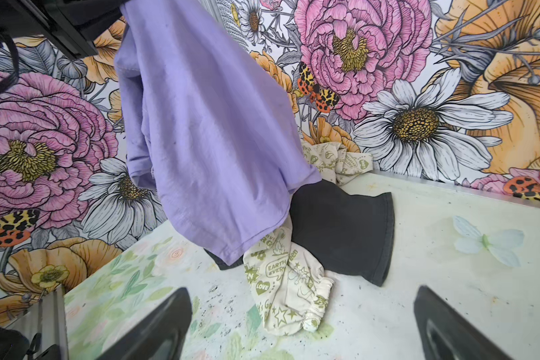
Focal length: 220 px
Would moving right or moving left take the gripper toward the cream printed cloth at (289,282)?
Left
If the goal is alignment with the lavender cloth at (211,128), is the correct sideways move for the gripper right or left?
Left
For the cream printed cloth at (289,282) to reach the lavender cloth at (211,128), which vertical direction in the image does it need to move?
Up
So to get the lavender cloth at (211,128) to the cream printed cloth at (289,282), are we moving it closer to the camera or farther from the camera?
Farther
